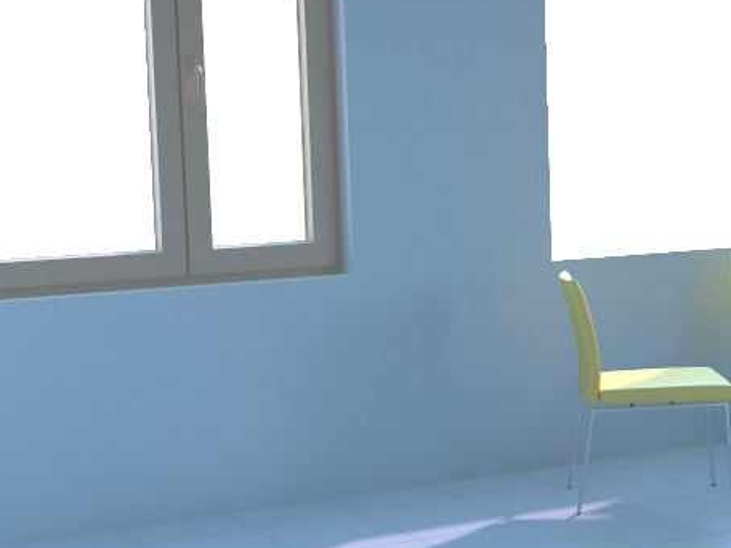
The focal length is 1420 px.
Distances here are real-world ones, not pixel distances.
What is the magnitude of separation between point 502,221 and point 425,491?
3.05 ft

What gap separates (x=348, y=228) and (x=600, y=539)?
1.26 m

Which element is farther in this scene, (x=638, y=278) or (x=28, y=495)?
(x=638, y=278)

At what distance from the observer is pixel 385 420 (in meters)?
4.63

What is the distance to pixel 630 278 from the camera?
5.05 metres

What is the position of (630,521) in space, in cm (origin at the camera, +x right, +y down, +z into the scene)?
(77, 72, 417)

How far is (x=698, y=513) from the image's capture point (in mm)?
4247

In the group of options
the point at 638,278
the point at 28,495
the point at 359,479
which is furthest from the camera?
the point at 638,278

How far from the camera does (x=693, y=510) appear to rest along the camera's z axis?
14.1 ft

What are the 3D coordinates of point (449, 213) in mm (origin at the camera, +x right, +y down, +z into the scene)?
(274, -197, 4699)

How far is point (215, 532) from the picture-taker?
4162mm

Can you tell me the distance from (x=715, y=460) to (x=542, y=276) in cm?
88

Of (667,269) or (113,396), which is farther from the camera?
(667,269)

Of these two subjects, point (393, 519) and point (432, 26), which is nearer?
point (393, 519)

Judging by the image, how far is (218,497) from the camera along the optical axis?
14.3ft

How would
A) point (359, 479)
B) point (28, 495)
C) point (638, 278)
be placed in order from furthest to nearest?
point (638, 278), point (359, 479), point (28, 495)

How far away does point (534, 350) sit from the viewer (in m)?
4.88

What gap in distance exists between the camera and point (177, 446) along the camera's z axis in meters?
4.30

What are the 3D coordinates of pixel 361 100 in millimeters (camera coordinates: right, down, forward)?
(-14, -552, 4528)

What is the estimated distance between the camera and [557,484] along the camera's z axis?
15.3ft

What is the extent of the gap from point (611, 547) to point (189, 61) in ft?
6.17

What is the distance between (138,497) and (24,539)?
0.36m

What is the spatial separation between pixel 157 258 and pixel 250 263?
0.31m
